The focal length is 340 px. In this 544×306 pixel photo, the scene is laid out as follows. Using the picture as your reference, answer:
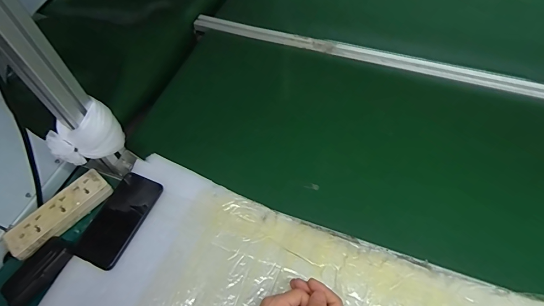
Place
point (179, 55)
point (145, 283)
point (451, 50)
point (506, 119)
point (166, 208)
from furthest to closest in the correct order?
point (451, 50)
point (179, 55)
point (506, 119)
point (166, 208)
point (145, 283)

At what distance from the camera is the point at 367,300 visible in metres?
0.48

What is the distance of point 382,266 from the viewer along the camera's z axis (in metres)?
0.50

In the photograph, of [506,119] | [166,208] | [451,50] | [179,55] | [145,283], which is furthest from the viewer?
[451,50]

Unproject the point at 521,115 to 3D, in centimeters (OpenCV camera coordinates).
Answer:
(48.9, -7.4, 67.4)

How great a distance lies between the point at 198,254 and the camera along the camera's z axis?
1.716 feet

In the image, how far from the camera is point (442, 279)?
0.49 meters

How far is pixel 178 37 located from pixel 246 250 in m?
0.57

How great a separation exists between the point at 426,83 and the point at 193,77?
20.17 inches

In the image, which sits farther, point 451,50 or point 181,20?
point 451,50

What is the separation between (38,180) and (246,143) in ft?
1.34

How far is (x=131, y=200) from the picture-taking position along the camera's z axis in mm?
655

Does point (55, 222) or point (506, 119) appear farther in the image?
point (506, 119)

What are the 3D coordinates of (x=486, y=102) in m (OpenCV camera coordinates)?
(0.438, -0.104, 0.699)

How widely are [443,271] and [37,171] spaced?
661 millimetres

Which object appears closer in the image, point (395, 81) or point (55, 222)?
point (55, 222)

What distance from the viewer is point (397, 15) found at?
3.457 feet

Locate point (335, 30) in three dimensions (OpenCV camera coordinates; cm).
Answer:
(20.8, -39.9, 110.9)

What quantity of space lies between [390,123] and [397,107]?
0.04 meters

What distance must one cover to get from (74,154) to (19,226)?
166 millimetres

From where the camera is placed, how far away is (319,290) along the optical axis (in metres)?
0.43

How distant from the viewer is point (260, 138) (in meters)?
0.79

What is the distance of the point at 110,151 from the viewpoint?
53.0 cm
